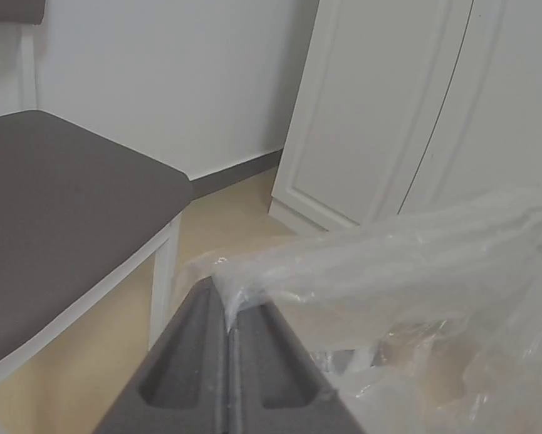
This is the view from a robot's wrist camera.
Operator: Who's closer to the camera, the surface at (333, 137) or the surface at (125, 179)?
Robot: The surface at (125, 179).
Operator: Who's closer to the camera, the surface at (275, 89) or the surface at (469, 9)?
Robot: The surface at (469, 9).
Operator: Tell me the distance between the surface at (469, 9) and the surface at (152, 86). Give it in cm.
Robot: Approx. 79.5 centimeters.
